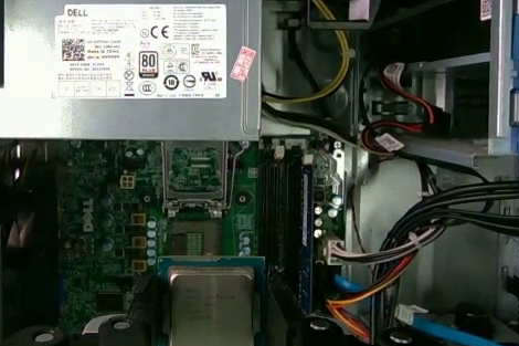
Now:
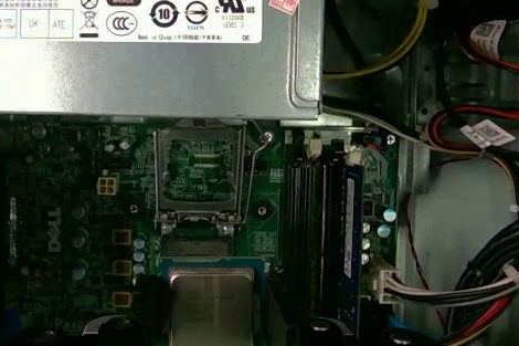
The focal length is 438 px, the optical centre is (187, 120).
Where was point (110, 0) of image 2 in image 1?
[141, 75]
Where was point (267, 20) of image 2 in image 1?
[229, 85]
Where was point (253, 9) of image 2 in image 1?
[221, 79]
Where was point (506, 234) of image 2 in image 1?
[410, 212]
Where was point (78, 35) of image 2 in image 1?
[123, 95]
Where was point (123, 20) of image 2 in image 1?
[148, 86]
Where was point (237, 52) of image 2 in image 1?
[213, 103]
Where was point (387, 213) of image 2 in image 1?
[335, 199]
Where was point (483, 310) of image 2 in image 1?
[396, 264]
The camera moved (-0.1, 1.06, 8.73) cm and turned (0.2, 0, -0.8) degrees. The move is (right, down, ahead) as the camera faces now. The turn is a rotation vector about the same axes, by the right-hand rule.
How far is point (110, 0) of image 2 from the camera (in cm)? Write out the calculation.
In image 1: (141, 75)
Lens distortion: small
Without the rotation = (141, 75) rotated by (-0.2, 0, 0.8) degrees = (142, 76)
Disparity in y = 76 − 0 = 76 px
Pixels from centre = 76 − 120 = -44 px
Depth = (focal length × move down − pixels from centre × move ahead) ÷ disparity = (438 × 1.06 − (-44) × 8.73) ÷ 76 = (464.28 − (-384.12)) ÷ 76 = 848.4 ÷ 76 = 11.2 cm
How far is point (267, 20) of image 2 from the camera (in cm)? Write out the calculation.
In image 1: (229, 85)
Lens distortion: small
Without the rotation = (229, 85) rotated by (-0.2, 0, 0.8) degrees = (229, 87)
Disparity in y = 87 − 20 = 67 px
Pixels from centre = 87 − 120 = -33 px
Depth = (focal length × move down − pixels from centre × move ahead) ÷ disparity = (438 × 1.06 − (-33) × 8.73) ÷ 67 = (464.28 − (-288.09)) ÷ 67 = 752.37 ÷ 67 = 11.2 cm
